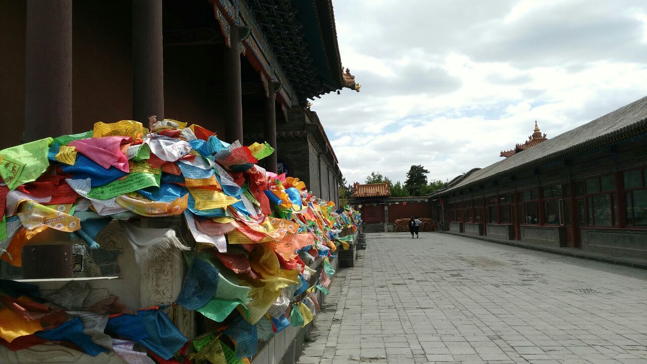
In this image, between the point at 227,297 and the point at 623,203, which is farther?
the point at 623,203

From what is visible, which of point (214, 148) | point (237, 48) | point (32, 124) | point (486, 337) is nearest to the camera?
point (214, 148)

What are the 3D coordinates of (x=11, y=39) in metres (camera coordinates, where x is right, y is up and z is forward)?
(-3.70, 1.69, 5.38)

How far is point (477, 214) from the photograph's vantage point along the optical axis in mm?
29266

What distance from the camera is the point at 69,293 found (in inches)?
90.4

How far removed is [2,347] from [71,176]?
0.90m

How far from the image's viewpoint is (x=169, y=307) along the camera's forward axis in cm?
221

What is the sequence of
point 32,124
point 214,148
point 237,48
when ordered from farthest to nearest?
point 237,48, point 32,124, point 214,148

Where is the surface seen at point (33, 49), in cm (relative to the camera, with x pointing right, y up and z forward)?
(-224, 102, 350)

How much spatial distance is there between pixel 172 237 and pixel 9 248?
2.33ft

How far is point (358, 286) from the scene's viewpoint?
30.4 feet

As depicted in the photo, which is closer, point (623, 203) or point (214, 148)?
point (214, 148)

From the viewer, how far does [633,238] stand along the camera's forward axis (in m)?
12.2

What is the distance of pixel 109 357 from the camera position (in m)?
2.18

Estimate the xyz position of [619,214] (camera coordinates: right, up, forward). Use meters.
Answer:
(8.48, -0.92, 13.02)

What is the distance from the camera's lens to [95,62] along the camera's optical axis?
6.88 meters

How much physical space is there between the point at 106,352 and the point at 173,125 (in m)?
1.26

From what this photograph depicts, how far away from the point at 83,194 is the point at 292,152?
11850mm

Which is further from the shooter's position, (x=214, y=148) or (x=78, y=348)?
(x=214, y=148)

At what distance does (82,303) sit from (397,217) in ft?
132

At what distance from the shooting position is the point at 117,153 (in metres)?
2.25

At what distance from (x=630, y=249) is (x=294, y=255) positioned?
41.6ft

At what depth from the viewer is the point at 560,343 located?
482 centimetres
